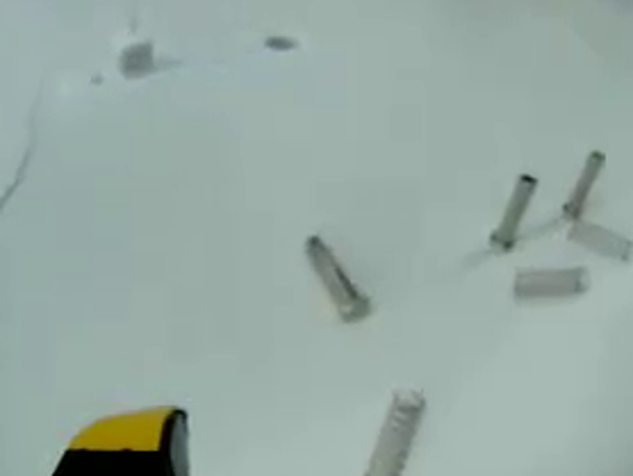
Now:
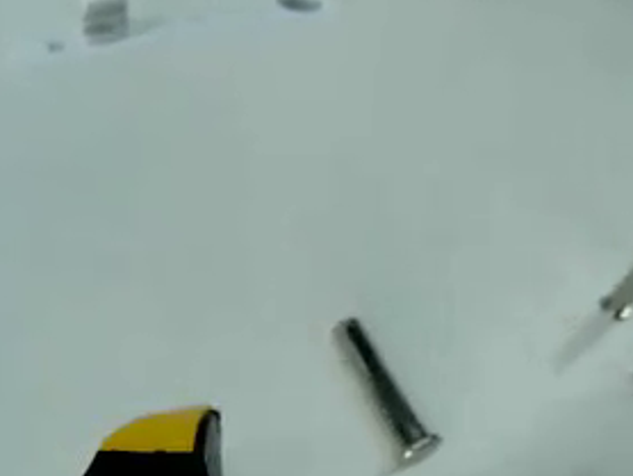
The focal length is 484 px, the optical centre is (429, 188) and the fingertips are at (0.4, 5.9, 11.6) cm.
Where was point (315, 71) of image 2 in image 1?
[303, 94]
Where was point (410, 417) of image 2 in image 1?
[349, 287]
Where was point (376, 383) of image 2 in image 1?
[330, 265]
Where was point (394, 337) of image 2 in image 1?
[343, 248]
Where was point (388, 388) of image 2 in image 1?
[337, 269]
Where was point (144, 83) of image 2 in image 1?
[174, 106]
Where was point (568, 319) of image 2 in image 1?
[474, 250]
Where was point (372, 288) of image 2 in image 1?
[331, 221]
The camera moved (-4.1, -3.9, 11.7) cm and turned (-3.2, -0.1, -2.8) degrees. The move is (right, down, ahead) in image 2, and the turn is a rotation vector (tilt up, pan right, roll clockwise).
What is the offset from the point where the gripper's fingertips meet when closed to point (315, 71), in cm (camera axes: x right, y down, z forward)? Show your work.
In image 1: (303, 94)
Lens distortion: too large to triangulate
Depth ~ 31.5 cm
Right of the camera ~ -7.7 cm
Down from the camera ~ -7.9 cm
Offset = (right, down, depth) - fingertips = (-7.7, -7.9, 31.5) - (0.4, 5.9, 11.6) = (-8.1, -13.8, 19.9) cm
Between the fingers? no
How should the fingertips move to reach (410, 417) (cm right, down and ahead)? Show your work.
In image 1: (349, 287)
Lens distortion: too large to triangulate
Depth ~ 15.6 cm
Right of the camera ~ -0.6 cm
Down from the camera ~ 8.0 cm
Offset = (right, down, depth) - fingertips = (-0.6, 8.0, 15.6) - (0.4, 5.9, 11.6) = (-1.0, 2.1, 4.0) cm
Between the fingers? no
